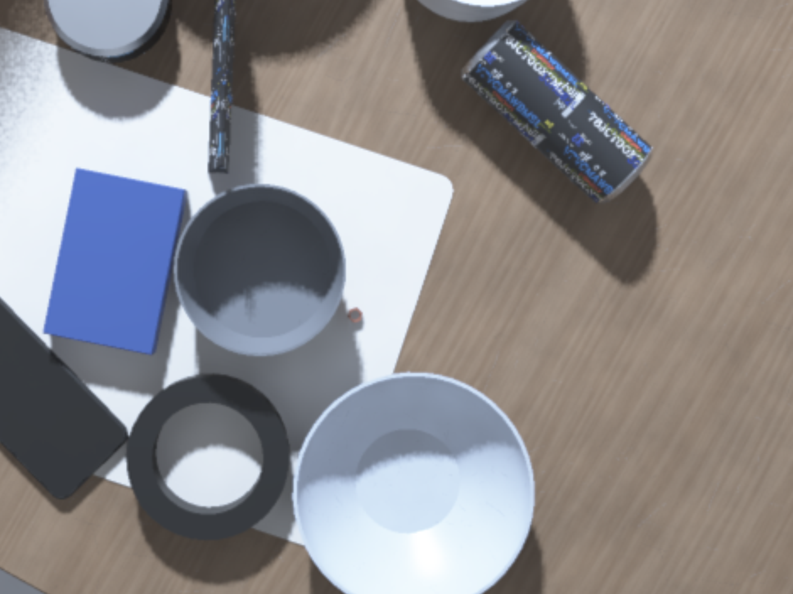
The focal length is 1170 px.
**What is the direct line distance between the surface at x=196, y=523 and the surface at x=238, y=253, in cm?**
Roughly 19 centimeters.

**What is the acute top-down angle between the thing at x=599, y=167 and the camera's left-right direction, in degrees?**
Roughly 43°.

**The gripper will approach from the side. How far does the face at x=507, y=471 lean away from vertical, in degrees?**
Roughly 43°.

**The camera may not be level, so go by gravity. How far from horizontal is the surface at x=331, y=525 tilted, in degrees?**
Roughly 41°.

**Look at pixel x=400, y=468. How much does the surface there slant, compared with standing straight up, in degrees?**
Roughly 90°.

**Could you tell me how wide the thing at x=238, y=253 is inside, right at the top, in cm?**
Roughly 11 centimeters.

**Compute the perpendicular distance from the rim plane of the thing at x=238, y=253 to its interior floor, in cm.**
Roughly 5 centimeters.

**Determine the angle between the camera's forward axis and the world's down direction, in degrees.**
Roughly 5°.

